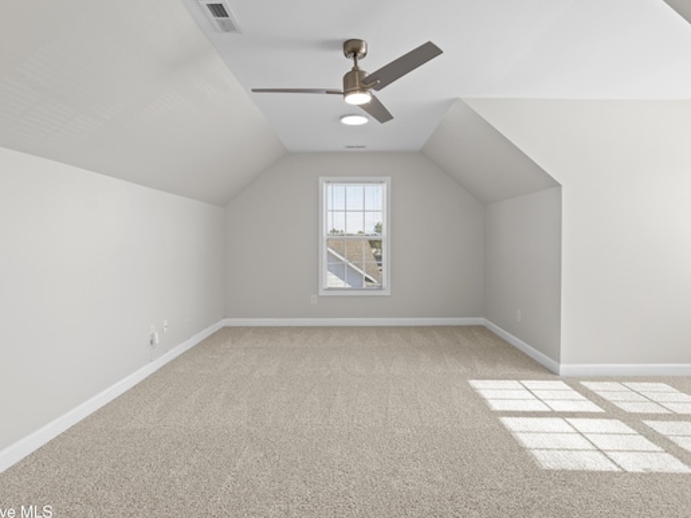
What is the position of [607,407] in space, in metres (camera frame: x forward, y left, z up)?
(3.12, -1.89, -1.07)

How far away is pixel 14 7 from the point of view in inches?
66.2

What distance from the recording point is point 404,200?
612 centimetres

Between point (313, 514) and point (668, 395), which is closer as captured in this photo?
point (313, 514)

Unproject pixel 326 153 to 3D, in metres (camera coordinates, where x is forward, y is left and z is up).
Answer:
(6.10, 0.26, 1.47)

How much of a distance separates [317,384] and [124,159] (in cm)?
228

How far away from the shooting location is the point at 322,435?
2.70 meters

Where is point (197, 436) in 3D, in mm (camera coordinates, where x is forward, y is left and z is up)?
(2700, 888, -1073)

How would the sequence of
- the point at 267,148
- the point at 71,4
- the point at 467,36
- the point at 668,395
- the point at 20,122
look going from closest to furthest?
the point at 71,4
the point at 20,122
the point at 467,36
the point at 668,395
the point at 267,148

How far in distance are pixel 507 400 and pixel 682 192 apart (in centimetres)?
245

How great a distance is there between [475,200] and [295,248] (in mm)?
2619

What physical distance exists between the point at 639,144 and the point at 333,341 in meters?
3.66

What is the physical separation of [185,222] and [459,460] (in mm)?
3721

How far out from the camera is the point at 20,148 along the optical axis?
2398mm

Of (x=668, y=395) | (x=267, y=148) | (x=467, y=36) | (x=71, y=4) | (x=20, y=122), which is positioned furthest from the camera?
(x=267, y=148)

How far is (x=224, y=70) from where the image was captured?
3.12 metres

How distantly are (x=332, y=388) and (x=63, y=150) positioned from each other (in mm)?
2481

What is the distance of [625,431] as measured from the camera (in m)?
2.71

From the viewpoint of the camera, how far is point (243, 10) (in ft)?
7.72

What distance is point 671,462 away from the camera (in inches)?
91.3

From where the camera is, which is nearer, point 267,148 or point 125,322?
point 125,322

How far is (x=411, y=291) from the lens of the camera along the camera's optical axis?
6.15 meters

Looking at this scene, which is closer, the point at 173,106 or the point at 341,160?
the point at 173,106
